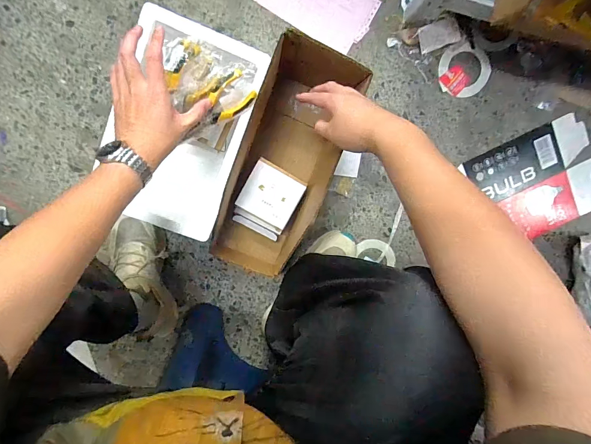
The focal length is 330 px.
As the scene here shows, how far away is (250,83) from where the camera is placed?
55.9cm

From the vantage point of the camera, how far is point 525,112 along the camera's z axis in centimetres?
75.9

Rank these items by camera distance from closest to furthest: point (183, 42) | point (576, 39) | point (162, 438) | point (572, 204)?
point (162, 438) < point (183, 42) < point (576, 39) < point (572, 204)

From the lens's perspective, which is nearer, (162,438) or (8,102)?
(162,438)

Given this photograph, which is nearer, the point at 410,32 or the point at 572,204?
the point at 410,32

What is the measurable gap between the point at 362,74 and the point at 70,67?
1.898 feet

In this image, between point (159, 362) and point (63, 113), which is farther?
point (159, 362)

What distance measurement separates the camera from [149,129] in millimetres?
431

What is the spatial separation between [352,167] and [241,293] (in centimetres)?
38.2

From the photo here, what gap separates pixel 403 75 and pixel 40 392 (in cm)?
80.3

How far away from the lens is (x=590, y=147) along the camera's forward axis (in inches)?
30.63

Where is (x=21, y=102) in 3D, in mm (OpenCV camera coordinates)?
(-548, -239, 669)

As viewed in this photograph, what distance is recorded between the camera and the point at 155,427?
0.289 metres

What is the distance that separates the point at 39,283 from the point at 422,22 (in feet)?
2.589

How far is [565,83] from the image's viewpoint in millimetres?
742

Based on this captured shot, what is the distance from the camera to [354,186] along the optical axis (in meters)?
0.756

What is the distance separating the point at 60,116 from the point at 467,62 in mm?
868

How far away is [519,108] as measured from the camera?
0.758 metres

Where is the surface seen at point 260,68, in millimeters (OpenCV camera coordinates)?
(-59, -258, 562)

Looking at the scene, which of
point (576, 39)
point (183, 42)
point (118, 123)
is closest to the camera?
point (118, 123)

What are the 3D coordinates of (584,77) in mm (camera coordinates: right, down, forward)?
(644, -323, 747)

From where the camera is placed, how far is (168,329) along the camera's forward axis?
74.6 cm

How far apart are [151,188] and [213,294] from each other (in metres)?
0.274
